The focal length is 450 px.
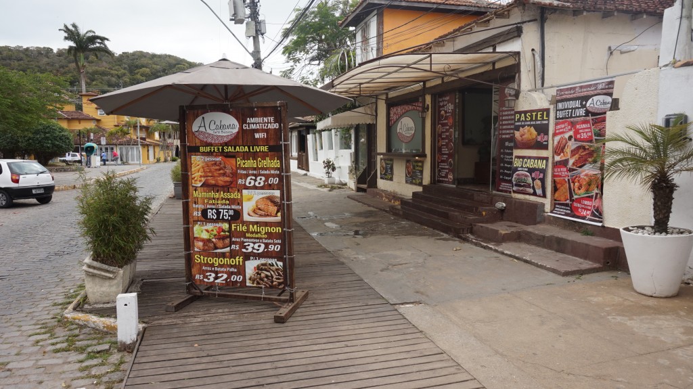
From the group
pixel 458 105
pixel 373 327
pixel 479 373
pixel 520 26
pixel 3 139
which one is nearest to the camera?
pixel 479 373

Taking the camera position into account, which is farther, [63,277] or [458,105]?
[458,105]

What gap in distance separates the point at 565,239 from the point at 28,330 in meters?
6.77

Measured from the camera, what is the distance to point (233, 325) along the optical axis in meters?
4.41

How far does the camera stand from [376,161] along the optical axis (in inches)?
604

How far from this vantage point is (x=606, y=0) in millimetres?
8312

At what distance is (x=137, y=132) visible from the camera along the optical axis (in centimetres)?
6500

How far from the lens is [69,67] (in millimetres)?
58875

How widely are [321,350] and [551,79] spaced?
6375 mm

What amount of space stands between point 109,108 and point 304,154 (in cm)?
2280

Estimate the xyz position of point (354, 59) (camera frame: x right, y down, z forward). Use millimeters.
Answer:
(371, -5909, 19734)

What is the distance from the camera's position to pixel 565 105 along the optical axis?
23.1 ft

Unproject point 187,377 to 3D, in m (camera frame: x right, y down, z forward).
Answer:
(-1.21, 1.39, 3.42)

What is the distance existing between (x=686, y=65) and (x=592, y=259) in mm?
2615

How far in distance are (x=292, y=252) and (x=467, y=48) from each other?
685 centimetres

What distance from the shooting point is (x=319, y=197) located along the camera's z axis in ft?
51.5

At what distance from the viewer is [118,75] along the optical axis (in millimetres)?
59531

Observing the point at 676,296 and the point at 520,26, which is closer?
the point at 676,296

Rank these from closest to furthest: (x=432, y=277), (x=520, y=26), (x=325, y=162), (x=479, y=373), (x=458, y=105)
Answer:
(x=479, y=373), (x=432, y=277), (x=520, y=26), (x=458, y=105), (x=325, y=162)

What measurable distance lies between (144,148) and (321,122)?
51994mm

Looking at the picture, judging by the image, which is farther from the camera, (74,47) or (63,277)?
(74,47)

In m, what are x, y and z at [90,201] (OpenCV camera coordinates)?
(-2.94, 0.08, 5.16)

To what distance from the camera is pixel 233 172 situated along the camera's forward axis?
4762 millimetres
